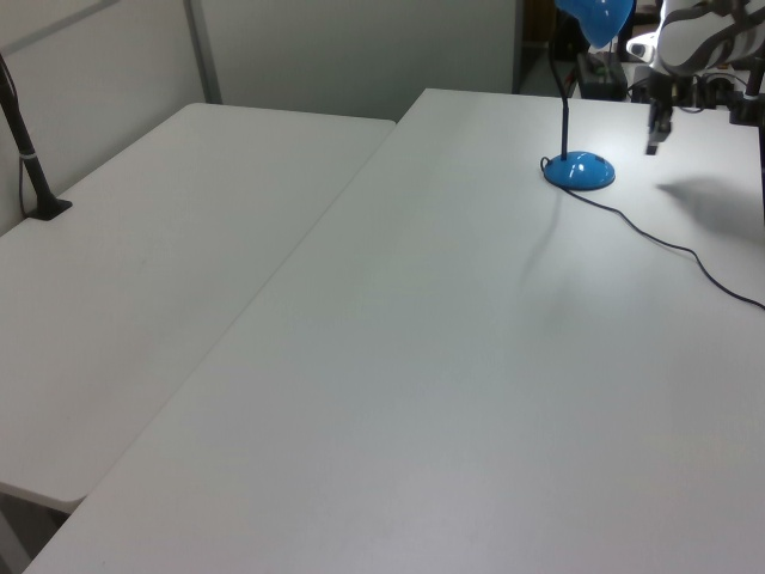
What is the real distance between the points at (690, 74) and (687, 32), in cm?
6.8
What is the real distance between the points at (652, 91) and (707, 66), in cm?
18.4
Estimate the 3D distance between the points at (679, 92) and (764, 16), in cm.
29.0
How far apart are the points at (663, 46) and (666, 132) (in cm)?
22.2
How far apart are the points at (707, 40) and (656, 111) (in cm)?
26.7
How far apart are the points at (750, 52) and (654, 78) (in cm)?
17.0
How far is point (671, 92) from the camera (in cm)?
129.0
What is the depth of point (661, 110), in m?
1.316
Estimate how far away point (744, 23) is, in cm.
102.7
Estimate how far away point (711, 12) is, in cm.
105.9
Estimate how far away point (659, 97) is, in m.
1.305
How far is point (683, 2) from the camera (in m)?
1.182
